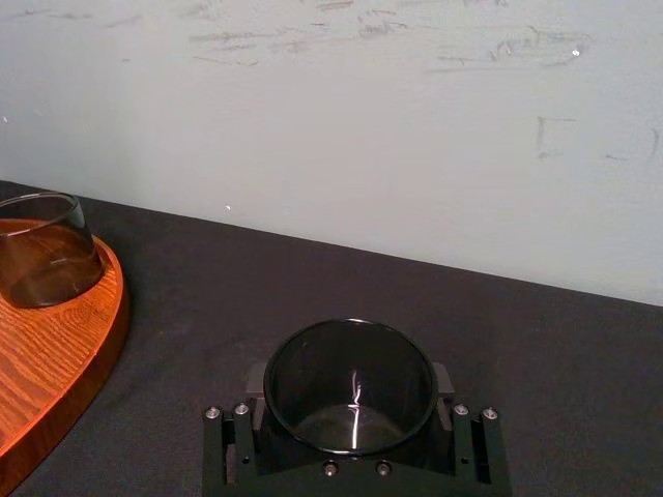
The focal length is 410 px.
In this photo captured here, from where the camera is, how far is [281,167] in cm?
34.6

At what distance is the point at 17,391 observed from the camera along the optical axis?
22.5 cm

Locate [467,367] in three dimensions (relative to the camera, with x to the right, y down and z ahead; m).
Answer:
(0.078, 0.066, 0.237)

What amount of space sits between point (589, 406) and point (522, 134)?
167mm

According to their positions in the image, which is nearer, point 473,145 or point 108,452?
point 108,452

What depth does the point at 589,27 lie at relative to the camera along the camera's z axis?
0.225 m

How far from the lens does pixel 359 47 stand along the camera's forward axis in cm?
27.6

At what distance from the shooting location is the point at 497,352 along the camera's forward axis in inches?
9.71

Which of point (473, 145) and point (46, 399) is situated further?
point (473, 145)

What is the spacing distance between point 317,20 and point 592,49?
0.171m

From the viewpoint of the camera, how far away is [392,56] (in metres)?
0.271

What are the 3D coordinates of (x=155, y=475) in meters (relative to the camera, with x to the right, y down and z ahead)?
(-0.081, 0.101, 0.185)

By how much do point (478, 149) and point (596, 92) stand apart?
2.87 inches

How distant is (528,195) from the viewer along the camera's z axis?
0.280 meters

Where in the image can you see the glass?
(350, 363)

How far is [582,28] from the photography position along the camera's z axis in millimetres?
227

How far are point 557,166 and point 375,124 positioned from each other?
0.414 ft

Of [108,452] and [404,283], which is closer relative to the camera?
[108,452]
